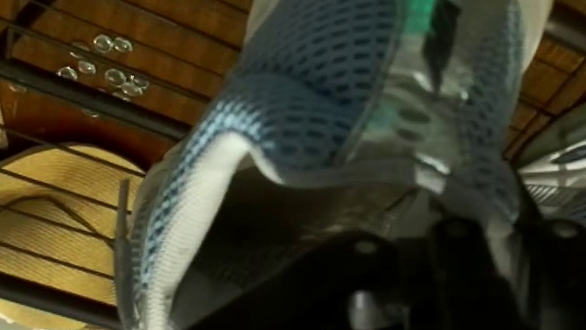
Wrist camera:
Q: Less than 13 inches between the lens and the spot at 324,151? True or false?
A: true
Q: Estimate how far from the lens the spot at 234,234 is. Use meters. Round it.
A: 0.18 meters
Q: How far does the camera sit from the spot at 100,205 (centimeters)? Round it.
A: 74 centimeters
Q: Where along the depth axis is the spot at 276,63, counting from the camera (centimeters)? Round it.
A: 15 centimeters
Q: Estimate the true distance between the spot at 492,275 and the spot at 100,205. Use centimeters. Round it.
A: 68 centimeters
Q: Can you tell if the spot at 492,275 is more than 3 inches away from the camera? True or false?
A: true
